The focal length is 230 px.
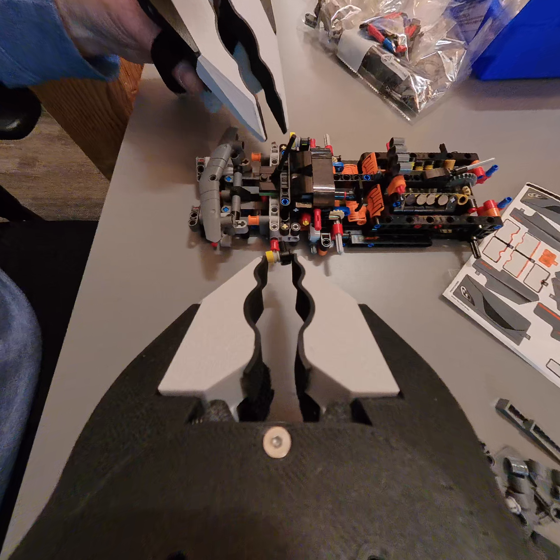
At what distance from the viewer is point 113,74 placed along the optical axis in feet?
0.78

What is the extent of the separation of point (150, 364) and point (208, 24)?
0.22 meters

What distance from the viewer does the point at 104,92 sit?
437 millimetres

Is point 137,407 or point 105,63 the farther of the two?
point 105,63

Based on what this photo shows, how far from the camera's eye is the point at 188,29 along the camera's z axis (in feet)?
0.51

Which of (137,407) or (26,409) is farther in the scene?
(26,409)

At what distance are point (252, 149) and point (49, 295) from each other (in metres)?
0.27

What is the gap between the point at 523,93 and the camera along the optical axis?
27.5 cm

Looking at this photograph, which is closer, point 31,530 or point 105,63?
point 31,530

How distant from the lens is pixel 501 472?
0.15m

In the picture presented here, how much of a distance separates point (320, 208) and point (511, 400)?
189 mm

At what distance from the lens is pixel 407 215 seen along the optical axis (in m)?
0.19

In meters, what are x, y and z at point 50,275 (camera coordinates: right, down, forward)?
(-0.255, -0.005, 0.261)

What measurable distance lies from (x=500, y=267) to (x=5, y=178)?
1888mm

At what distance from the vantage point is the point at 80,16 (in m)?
0.18

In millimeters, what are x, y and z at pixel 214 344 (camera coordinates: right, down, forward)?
(-21, 21, 76)

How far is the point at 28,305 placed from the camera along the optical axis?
0.777ft

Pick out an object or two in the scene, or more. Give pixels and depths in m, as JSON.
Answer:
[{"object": "half-built lego chassis", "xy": [333, 194], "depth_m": 0.172}, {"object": "sticker sheet", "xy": [515, 272], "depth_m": 0.193}]
